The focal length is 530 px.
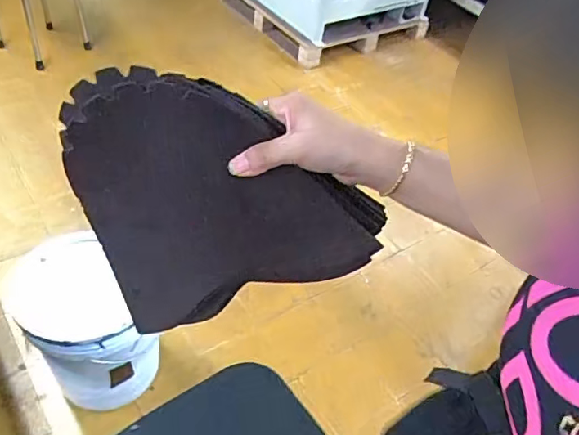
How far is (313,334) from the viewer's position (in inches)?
63.72

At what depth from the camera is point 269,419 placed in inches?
35.25

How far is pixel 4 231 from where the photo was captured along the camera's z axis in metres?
1.561

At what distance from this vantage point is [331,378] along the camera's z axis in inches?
59.45

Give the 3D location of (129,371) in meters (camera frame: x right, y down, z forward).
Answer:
(-0.377, 0.364, 1.248)

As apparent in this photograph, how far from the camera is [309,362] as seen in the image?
1.546m

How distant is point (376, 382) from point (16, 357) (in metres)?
0.973

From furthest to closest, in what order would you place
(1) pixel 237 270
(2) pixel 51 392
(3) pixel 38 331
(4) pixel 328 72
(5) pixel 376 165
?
(4) pixel 328 72, (2) pixel 51 392, (3) pixel 38 331, (1) pixel 237 270, (5) pixel 376 165

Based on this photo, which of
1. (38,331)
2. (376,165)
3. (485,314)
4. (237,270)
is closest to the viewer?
(376,165)

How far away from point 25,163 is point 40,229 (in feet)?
0.792

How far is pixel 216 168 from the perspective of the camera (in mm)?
427

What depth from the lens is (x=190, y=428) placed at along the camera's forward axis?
2.807ft

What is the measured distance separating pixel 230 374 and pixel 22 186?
1127 millimetres

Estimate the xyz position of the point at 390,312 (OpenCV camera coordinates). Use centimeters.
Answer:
(32.3, 30.5, 169.1)

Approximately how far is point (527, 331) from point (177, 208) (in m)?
0.287

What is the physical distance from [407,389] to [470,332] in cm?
31.2

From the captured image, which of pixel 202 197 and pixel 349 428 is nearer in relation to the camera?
pixel 202 197

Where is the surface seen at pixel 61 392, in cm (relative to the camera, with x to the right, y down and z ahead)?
(-56.1, 43.0, 130.2)

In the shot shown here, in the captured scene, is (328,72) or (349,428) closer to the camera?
(349,428)

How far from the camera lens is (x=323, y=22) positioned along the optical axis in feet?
8.073

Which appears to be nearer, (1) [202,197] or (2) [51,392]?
(1) [202,197]

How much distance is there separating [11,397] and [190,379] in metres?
0.446

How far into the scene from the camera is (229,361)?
1.508 m
